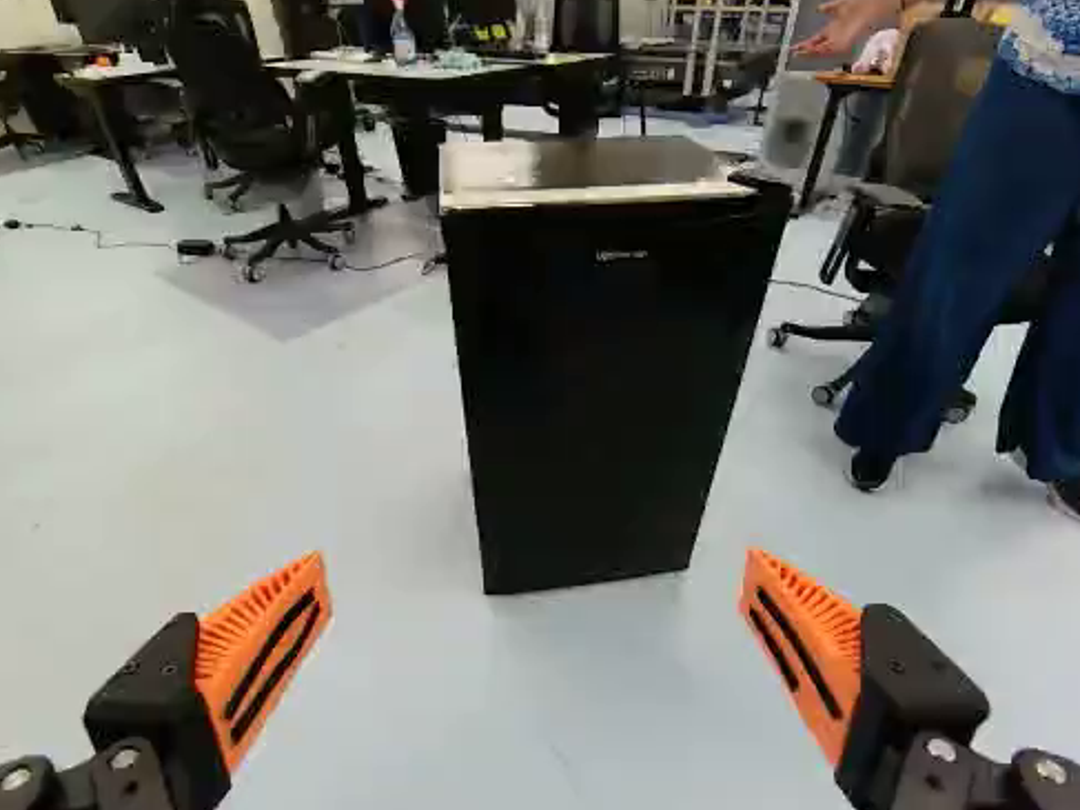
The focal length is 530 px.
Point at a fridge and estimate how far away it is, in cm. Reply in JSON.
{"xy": [615, 393], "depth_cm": 84.0}
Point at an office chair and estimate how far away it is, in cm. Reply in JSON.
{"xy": [914, 160], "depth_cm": 146.5}
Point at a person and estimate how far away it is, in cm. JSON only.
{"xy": [1047, 227], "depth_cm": 94.8}
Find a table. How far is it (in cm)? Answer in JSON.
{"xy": [571, 61], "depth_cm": 220.8}
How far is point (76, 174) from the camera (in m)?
4.289
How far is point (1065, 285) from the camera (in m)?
1.097
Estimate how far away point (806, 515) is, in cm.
130.1
